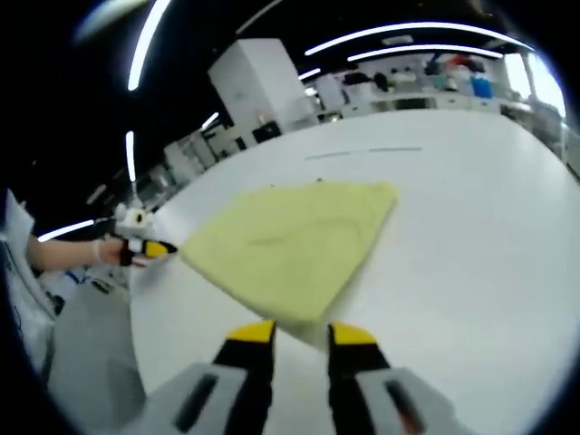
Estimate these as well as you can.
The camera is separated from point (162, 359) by 0.147 metres.
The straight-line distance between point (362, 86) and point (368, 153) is 2.197 metres.
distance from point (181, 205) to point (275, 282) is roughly 0.873 metres
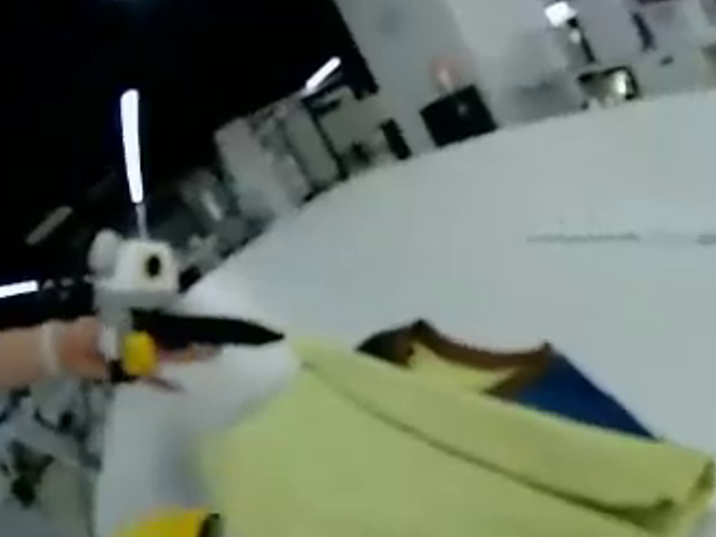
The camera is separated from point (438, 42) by 2.663 metres.
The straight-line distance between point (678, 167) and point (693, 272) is 0.236 metres.
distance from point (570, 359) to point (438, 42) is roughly 2.879 metres
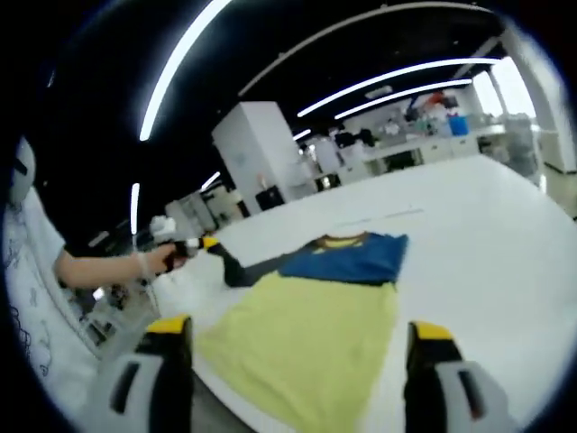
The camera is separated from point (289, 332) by 0.283 metres.
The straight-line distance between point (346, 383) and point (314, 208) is 0.866 metres.
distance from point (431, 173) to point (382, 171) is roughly 2.437 metres
